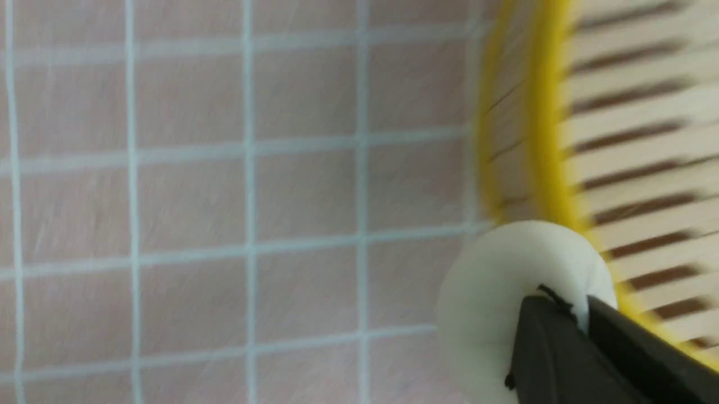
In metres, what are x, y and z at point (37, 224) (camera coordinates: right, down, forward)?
(-0.129, 0.006, 0.202)

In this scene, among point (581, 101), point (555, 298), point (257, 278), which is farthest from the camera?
point (257, 278)

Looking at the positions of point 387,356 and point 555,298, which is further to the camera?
point 387,356

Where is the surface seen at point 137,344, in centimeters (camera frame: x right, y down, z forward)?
(-9.1, 5.5, 20.7)

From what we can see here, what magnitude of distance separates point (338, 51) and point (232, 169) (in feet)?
0.208

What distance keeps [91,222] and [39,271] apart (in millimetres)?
29

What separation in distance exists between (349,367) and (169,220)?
95mm

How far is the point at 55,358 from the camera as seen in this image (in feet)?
0.674

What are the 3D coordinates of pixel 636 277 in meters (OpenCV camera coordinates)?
(0.101, 0.026, 0.189)

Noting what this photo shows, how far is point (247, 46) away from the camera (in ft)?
0.656

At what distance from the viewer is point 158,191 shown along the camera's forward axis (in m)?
0.204

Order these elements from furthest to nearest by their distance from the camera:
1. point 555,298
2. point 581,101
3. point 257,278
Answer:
point 257,278 → point 581,101 → point 555,298

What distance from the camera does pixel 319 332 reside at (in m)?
0.211

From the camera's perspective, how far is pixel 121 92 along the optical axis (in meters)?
0.200

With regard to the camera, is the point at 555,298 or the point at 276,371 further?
the point at 276,371

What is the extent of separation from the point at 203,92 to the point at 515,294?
14.6 cm

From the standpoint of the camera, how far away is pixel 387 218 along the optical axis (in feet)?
0.686

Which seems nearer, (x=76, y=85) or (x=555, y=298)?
(x=555, y=298)

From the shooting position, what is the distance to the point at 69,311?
20.5 cm

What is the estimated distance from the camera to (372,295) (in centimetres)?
21.1

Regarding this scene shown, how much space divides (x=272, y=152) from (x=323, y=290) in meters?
0.061

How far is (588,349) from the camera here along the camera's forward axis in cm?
8.9

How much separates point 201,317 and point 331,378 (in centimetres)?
5.9
